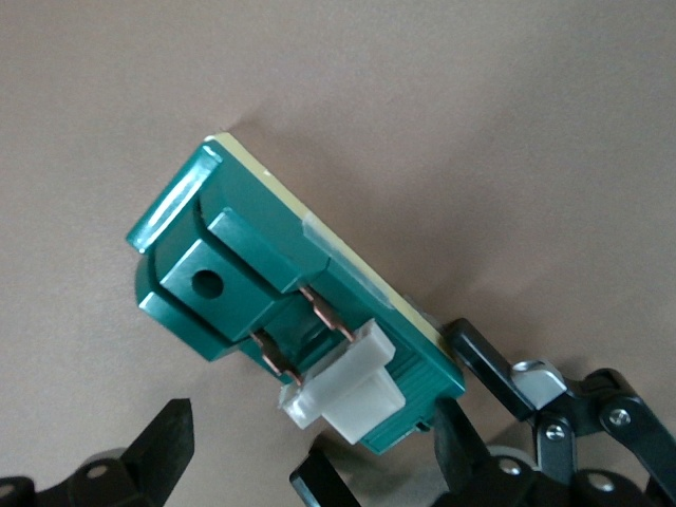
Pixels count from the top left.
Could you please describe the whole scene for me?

A green plastic electrical component with a white plastic piece and two copper-coloured metal contacts lies tilted on a plain beige-grey surface. Black gripper fingers with metal screws reach in from the bottom left and bottom right corners. The fingers on the right are next to one end of the component.

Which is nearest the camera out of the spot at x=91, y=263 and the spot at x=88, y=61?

The spot at x=88, y=61

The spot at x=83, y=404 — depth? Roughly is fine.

About 188 millimetres

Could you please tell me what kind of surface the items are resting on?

They are on a plain, smooth-looking beige-grey surface.

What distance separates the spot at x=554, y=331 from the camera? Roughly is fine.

About 163 millimetres

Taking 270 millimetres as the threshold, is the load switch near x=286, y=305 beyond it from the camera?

No

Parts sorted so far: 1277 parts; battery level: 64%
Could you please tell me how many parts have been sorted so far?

1277 parts

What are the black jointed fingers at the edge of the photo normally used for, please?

Gripping and holding objects

